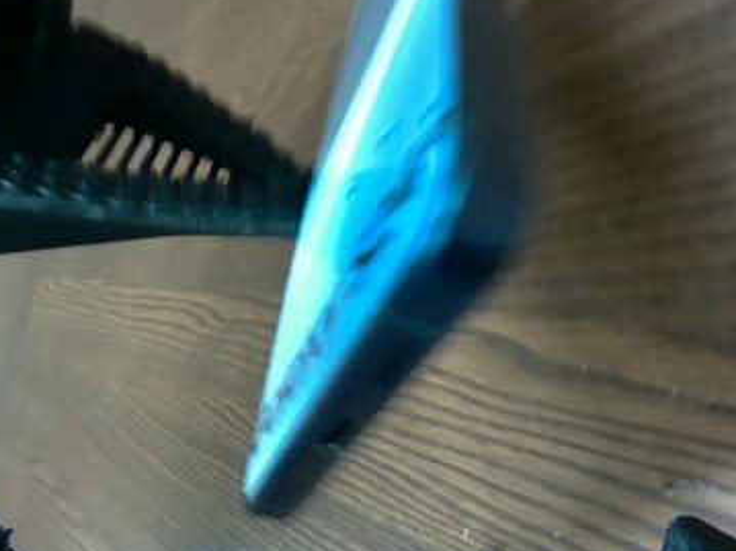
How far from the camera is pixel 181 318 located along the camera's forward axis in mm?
383

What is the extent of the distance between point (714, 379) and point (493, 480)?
0.066 meters

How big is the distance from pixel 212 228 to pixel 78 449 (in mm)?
412

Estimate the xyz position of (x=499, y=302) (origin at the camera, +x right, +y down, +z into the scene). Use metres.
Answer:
(0.038, 0.008, 0.198)

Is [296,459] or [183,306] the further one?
[183,306]

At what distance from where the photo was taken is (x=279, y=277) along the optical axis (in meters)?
0.302

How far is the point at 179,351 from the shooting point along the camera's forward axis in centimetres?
37.3

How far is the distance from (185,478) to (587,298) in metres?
0.238

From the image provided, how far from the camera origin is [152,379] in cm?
39.7

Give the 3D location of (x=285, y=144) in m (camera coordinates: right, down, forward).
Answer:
(-0.041, -0.065, 0.330)

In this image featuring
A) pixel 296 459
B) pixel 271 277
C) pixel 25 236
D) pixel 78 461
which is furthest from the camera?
pixel 78 461

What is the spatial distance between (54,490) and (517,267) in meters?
0.458

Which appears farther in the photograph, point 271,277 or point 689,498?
point 271,277

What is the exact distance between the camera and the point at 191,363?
1.169 feet

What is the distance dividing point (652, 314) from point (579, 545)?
58 mm

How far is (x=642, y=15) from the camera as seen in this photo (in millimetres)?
184

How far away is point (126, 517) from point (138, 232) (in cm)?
30.5

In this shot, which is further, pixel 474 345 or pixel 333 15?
pixel 333 15

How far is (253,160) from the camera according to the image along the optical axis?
153mm

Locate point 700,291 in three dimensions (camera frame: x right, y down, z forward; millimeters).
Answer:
(75, 4, 153)

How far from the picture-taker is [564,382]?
17.5 centimetres

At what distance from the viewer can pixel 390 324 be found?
0.220 ft

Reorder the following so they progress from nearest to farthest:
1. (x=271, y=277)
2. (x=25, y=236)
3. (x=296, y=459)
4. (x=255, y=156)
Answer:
(x=296, y=459) → (x=25, y=236) → (x=255, y=156) → (x=271, y=277)
